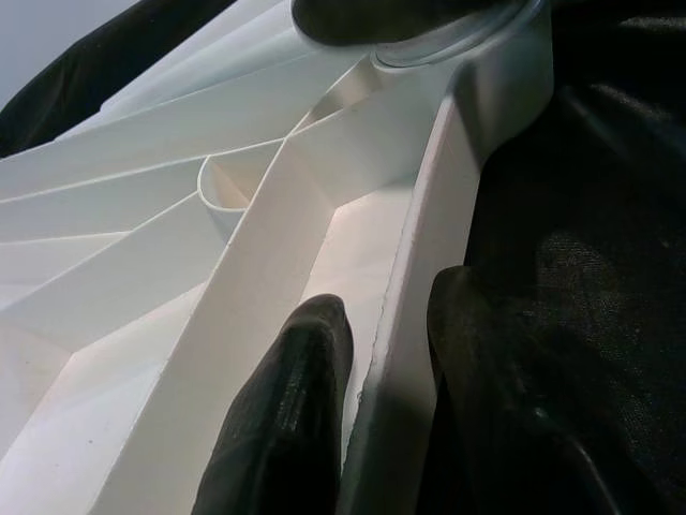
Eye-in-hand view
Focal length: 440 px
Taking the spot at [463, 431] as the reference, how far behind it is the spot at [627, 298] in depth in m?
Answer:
approximately 0.026 meters
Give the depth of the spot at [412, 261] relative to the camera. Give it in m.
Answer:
approximately 0.093 meters
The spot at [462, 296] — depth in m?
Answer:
approximately 0.084 meters
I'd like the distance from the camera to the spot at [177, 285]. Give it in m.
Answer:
approximately 0.191 meters
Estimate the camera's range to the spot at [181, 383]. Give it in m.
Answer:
approximately 0.110 meters
